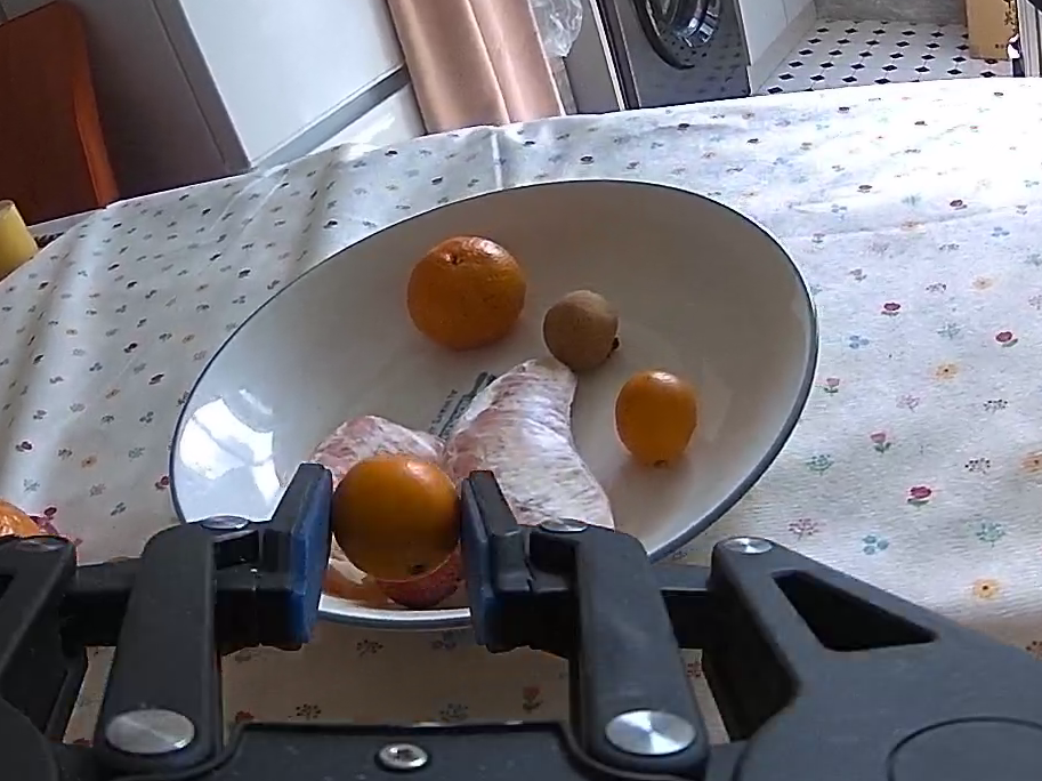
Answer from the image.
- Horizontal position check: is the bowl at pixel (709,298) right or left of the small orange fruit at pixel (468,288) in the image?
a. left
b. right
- b.
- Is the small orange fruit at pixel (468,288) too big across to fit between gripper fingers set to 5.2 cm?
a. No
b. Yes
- a.
